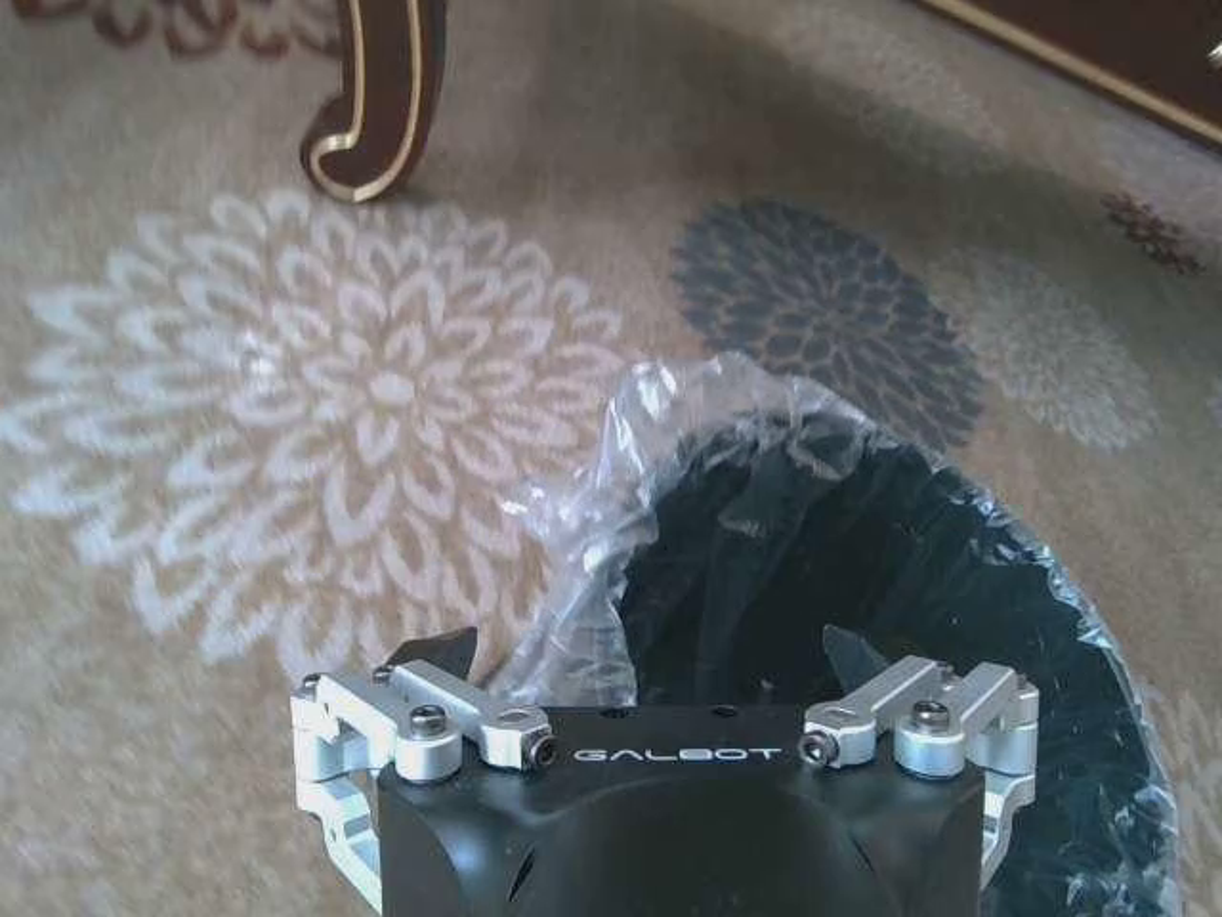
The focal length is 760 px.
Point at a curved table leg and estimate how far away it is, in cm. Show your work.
Location: (363, 144)
Opposite edges: (342, 87), (434, 111)
Size in the image = sqrt((434 - 342)^2 + (111 - 87)^2) = 95 px
Real size: about 6.9 cm
Depth = focal length * real size / size in the image = 760 * 6.9 / 95 = 55.2 cm
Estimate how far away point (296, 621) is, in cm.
43.3
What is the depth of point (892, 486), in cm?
31.1
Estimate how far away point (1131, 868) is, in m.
0.240
